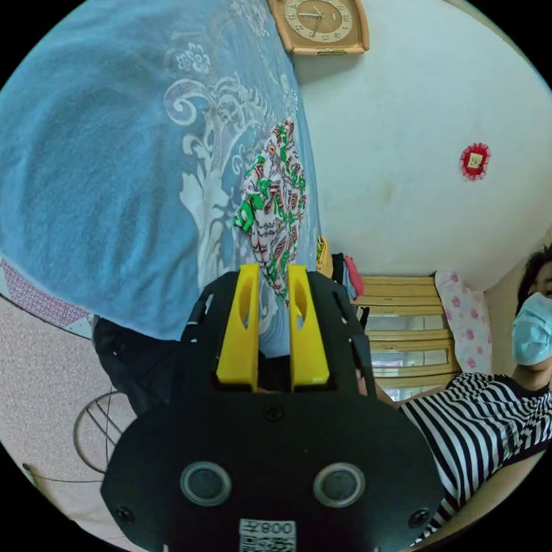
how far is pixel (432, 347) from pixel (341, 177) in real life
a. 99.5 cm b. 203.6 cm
b
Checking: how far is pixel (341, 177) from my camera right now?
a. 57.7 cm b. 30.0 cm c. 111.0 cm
c
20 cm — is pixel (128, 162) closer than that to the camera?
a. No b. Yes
b
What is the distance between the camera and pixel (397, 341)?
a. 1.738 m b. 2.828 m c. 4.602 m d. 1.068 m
a
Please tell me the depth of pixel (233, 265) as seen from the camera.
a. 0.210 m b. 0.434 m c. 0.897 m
a
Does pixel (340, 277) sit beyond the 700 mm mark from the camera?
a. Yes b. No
a
